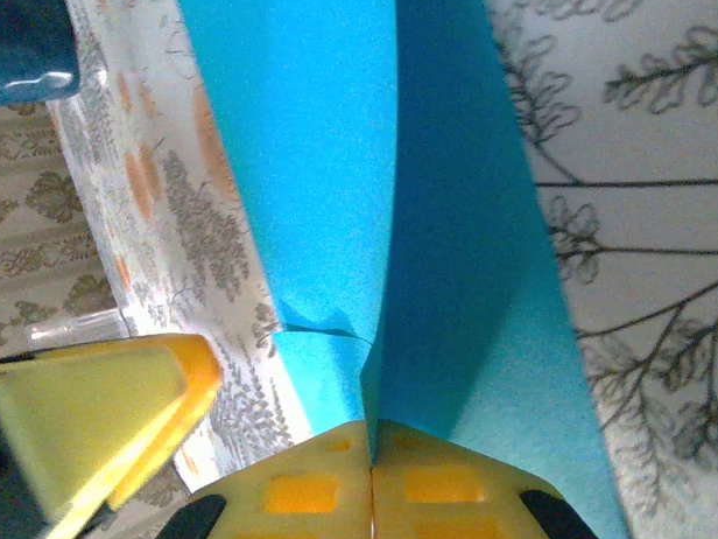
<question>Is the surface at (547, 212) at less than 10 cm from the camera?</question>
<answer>Yep.</answer>
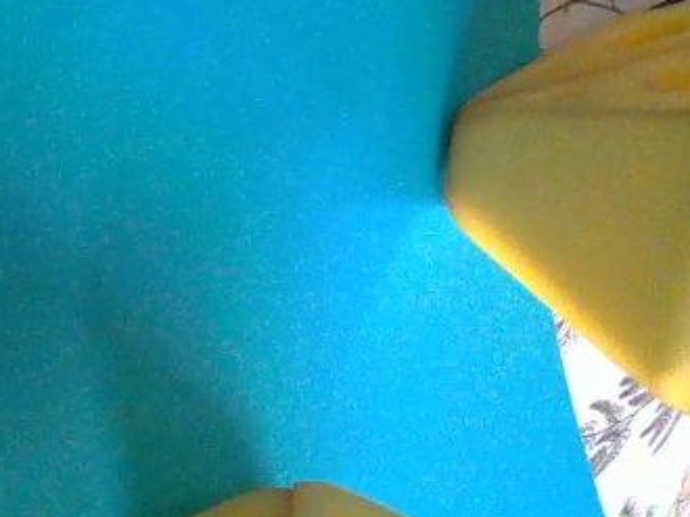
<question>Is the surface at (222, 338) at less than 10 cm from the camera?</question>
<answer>Yep.</answer>
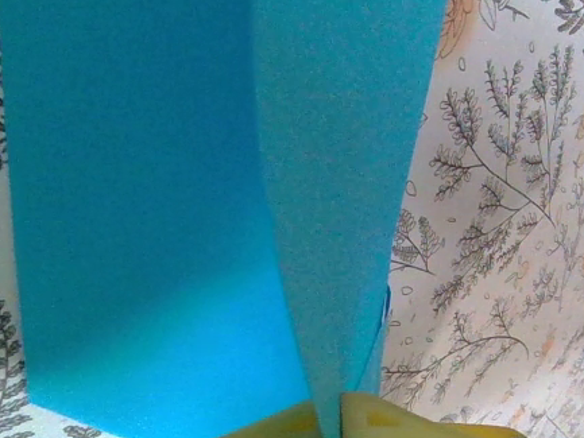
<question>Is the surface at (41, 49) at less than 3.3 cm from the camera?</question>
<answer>Nope.</answer>
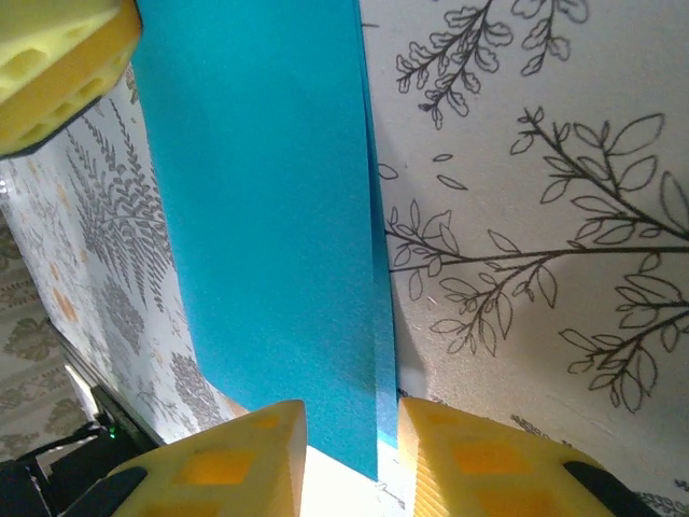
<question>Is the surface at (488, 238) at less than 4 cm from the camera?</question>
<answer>Nope.</answer>
